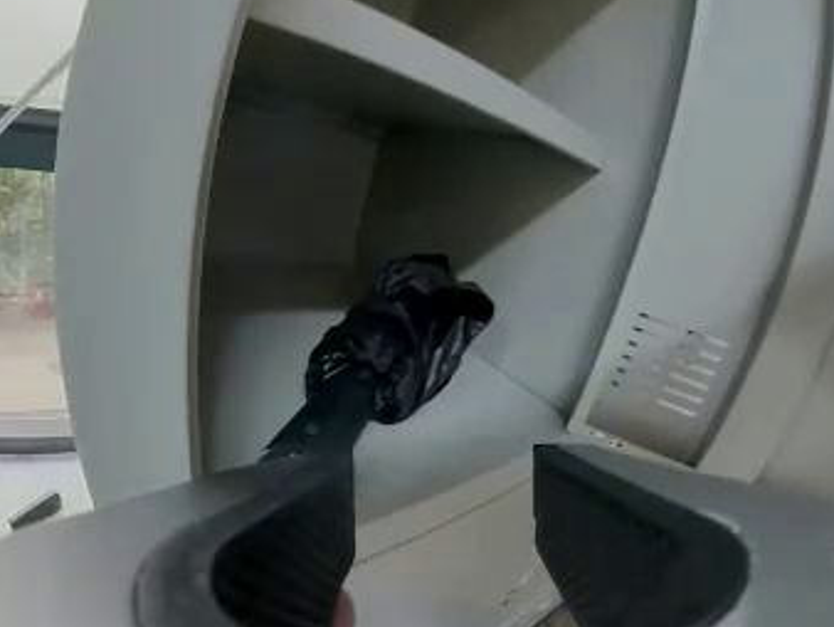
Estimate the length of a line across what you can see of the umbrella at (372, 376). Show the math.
Physical size ≈ 7.2 cm
Edge pixels: (325, 332), (412, 413)
Size in the image = √((412 − 325)² + (413 − 332)²) = 119 px
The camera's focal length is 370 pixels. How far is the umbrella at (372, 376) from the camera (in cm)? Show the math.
Distance from the camera = focal length × physical size ÷ size in the image = 370 × 7.2 ÷ 119 = 22.4 cm
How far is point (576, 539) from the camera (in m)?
0.07
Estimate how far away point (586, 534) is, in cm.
6.7
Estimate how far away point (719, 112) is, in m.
0.20
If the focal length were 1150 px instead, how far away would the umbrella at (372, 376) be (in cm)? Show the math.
Distance from the camera = focal length × physical size ÷ size in the image = 1150 × 7.2 ÷ 119 = 69.6 cm
